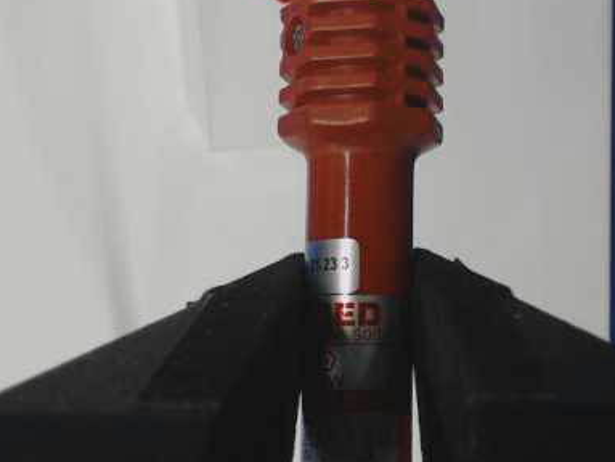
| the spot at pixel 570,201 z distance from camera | 13.7 in |
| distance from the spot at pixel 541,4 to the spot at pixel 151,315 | 6.2 in |
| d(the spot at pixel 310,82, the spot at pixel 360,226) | 0.9 in |
